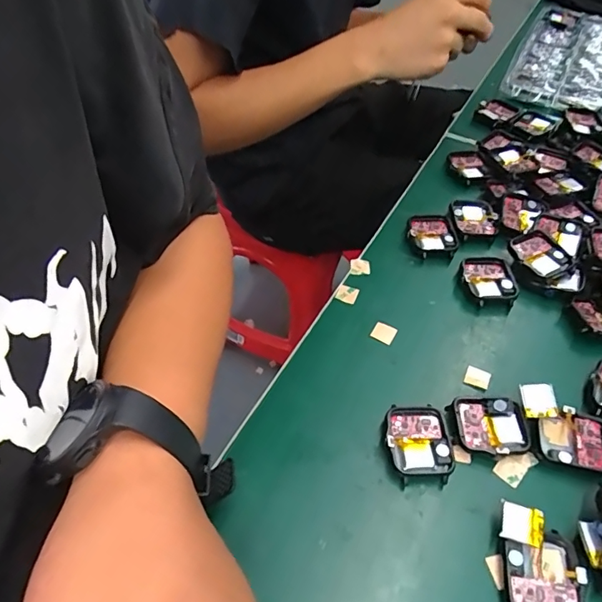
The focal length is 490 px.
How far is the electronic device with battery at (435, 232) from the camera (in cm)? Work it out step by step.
Edges: (406, 235), (456, 235)
True span ≈ 4.2 cm
Span in pixels = 456 − 406 = 50 px
Distance = focal length × true span / span in pixels = 490 × 4.2 / 50 = 41.2 cm
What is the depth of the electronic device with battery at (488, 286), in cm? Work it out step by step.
Edges: (461, 282), (516, 283)
True span ≈ 4.3 cm
Span in pixels = √((516 − 461)² + (283 − 282)²) = 55 px
Distance = focal length × true span / span in pixels = 490 × 4.3 / 55 = 38.3 cm
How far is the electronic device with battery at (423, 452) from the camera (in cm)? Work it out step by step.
Edges: (403, 407), (403, 489)
True span ≈ 4.9 cm
Span in pixels = 489 − 407 = 82 px
Distance = focal length × true span / span in pixels = 490 × 4.9 / 82 = 29.3 cm
